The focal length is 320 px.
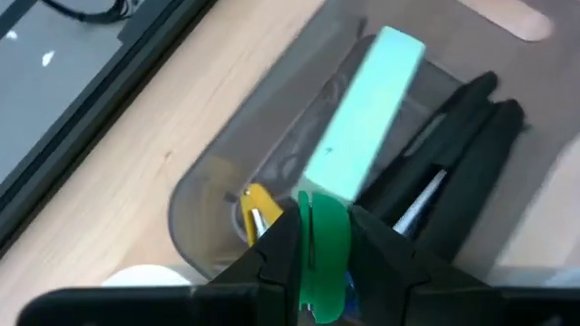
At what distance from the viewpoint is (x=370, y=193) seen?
0.583 feet

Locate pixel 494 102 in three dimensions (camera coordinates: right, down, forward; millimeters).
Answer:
(117, -35, 179)

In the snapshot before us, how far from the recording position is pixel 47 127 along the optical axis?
0.224 m

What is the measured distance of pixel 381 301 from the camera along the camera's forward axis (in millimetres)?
71

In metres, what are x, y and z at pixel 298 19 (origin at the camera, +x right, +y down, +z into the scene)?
(0.006, -0.104, 0.227)

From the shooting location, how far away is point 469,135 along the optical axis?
0.579 ft

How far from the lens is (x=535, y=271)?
19.5cm

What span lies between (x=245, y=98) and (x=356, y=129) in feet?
0.305

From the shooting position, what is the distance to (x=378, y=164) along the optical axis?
18.8 centimetres

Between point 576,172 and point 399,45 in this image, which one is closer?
point 399,45

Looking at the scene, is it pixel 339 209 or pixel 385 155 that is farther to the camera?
pixel 385 155

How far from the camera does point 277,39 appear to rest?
0.737 ft

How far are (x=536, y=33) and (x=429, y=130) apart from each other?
0.130 m

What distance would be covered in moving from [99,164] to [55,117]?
0.176 ft

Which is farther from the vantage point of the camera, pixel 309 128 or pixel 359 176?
pixel 309 128

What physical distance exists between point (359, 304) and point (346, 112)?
3.79 inches

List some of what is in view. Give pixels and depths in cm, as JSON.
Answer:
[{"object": "dark bin", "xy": [198, 204], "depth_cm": 20.6}]

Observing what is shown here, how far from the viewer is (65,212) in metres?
0.208
